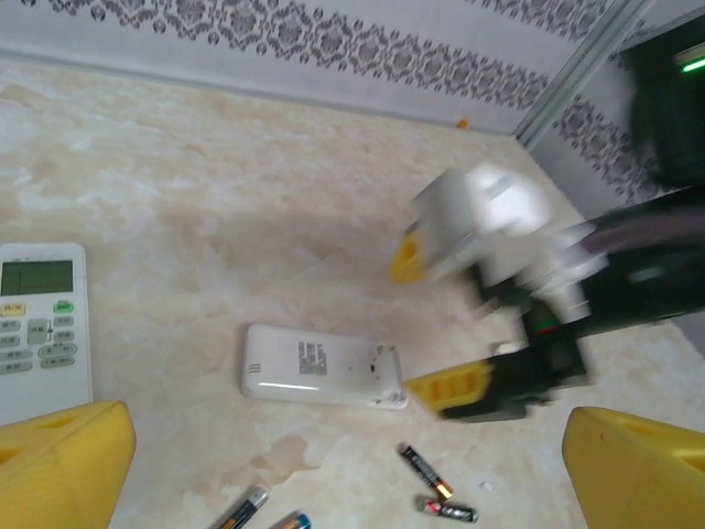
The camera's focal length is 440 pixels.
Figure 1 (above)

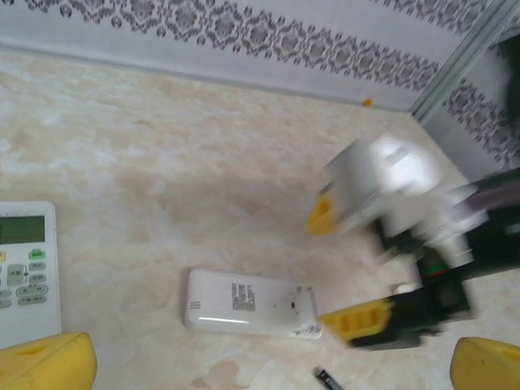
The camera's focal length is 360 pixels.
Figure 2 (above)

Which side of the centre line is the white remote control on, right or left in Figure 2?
left

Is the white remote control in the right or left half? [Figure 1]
left

